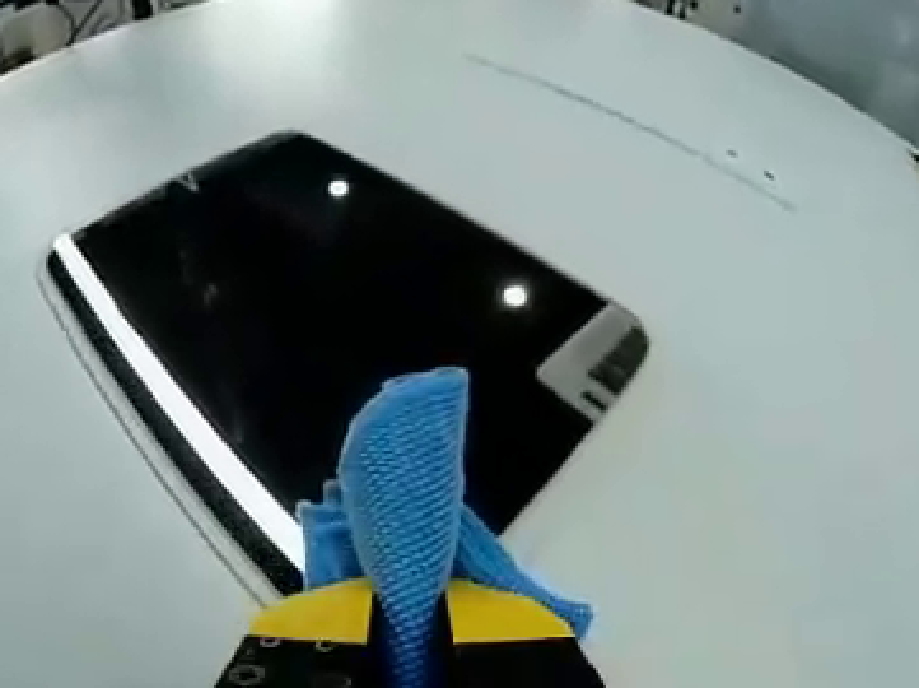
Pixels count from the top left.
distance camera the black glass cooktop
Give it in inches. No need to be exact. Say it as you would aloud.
Eight inches.
